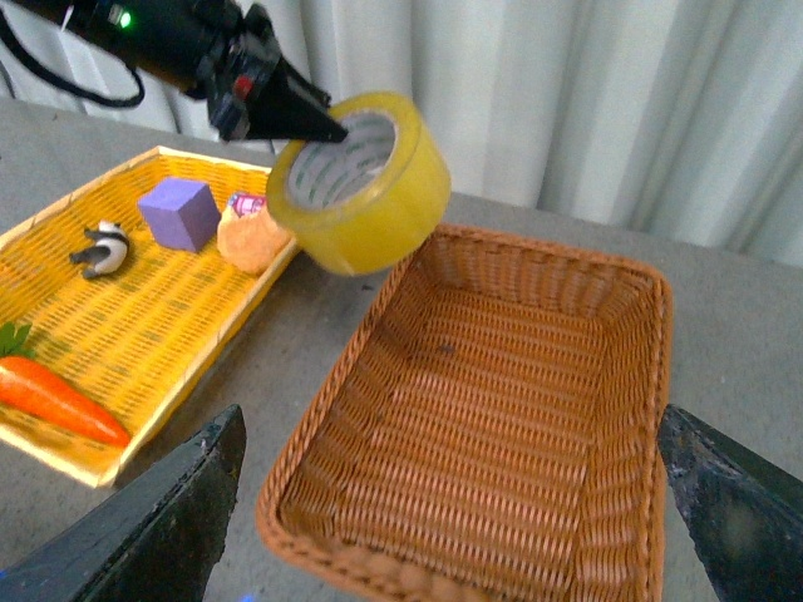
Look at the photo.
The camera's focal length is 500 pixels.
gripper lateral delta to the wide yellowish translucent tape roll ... 1.3 inches to the left
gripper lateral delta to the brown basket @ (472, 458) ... 1.9 inches to the right
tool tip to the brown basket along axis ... 8.2 inches
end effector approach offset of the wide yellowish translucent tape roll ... 8.4 inches
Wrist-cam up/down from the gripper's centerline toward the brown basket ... down
